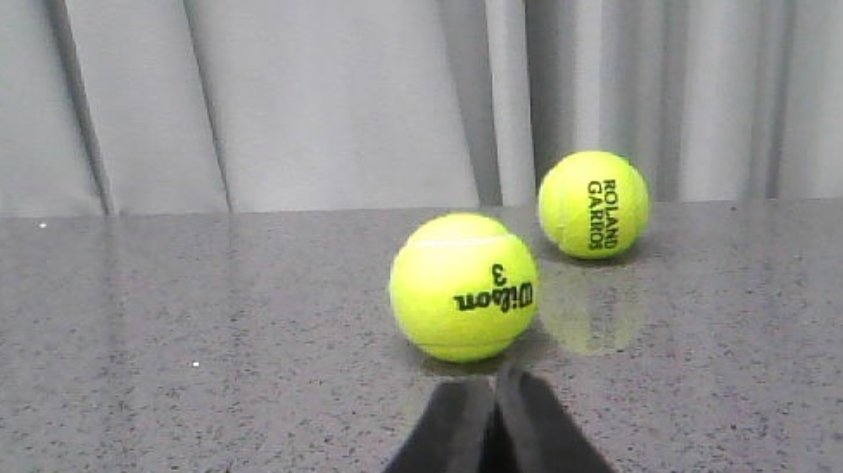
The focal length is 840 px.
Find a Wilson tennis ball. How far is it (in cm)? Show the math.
Pixel: (463, 277)
Edges: (410, 340), (514, 237)
Size in pixels = √((514 − 410)² + (340 − 237)²) = 146 px
Physical size ≈ 6.6 cm
Depth = focal length × physical size ÷ size in pixels = 840 × 6.6 ÷ 146 = 38.0 cm
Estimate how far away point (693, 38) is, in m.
0.631
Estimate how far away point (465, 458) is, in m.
0.095
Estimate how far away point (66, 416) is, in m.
0.363
